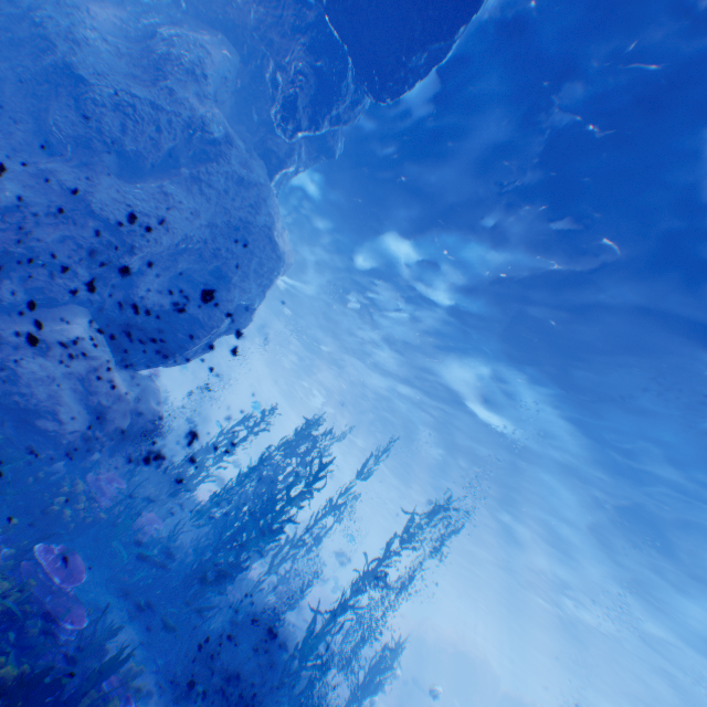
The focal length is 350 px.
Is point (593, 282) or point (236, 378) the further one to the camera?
point (236, 378)

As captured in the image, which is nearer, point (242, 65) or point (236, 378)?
point (242, 65)

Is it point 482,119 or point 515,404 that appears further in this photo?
point 515,404

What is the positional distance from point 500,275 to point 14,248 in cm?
1240

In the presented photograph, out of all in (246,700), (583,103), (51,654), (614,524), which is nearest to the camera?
(51,654)

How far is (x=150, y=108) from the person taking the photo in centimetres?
873

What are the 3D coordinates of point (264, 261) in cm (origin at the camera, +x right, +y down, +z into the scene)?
(-308, -319, 1223)

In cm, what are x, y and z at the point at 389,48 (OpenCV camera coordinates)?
(77, -659, 762)

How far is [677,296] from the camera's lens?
25.6ft

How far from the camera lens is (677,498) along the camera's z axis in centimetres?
1103

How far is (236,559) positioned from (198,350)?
7.76m

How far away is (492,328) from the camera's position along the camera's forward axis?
40.5ft

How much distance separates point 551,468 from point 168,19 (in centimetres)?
1978

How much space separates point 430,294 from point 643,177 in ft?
23.8

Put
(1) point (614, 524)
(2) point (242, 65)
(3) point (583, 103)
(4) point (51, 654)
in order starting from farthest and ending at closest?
1. (1) point (614, 524)
2. (2) point (242, 65)
3. (3) point (583, 103)
4. (4) point (51, 654)

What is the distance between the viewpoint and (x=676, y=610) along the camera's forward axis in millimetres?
14328

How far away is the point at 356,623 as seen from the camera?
12.9 m

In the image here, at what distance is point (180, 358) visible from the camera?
1295 centimetres

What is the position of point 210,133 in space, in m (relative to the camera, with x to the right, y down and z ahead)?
(-3.83, -5.90, 9.47)

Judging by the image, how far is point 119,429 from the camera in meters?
8.91

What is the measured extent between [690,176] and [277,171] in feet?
33.7

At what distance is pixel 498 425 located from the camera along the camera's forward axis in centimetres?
1552

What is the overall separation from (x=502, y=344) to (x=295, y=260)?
12.4 metres
